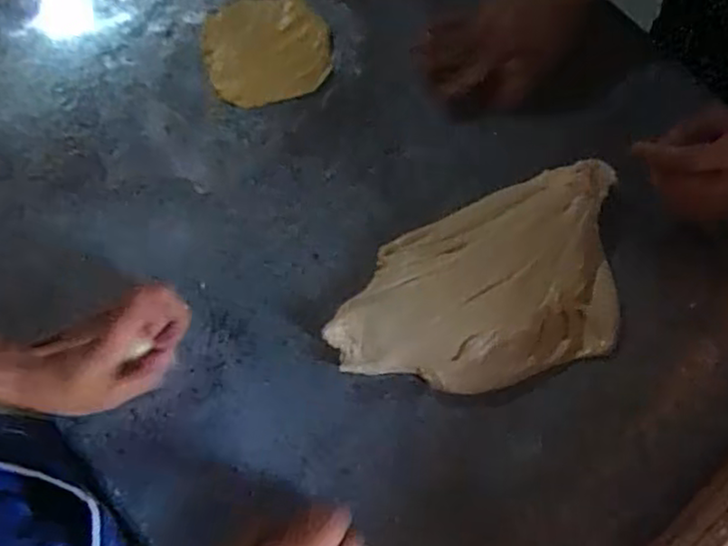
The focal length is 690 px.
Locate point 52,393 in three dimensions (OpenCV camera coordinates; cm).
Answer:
(-22.0, 8.6, 50.8)

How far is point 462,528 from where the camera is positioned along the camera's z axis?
519 mm

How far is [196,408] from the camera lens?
1.821ft

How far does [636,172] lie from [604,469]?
9.50 inches

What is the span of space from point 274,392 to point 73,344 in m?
0.15

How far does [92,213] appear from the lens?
0.62 m

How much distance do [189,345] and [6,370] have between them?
0.13 metres

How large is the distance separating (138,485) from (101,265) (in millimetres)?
188

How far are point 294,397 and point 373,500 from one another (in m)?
0.10

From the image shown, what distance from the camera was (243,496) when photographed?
1.745 feet

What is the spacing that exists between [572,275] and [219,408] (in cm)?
30.0

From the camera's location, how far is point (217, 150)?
0.64m

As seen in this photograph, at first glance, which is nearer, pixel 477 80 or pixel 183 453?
pixel 183 453

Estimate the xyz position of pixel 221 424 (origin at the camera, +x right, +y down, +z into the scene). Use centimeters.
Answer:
(-11.2, 12.0, 55.0)

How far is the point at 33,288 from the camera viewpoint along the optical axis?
615mm

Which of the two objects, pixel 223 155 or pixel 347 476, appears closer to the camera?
pixel 347 476

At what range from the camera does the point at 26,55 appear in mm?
703

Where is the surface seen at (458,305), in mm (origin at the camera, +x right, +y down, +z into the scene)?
(74, 26, 532)

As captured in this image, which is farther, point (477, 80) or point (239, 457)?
point (477, 80)

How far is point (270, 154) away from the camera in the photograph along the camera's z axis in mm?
635

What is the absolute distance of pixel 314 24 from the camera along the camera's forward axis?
2.234 feet
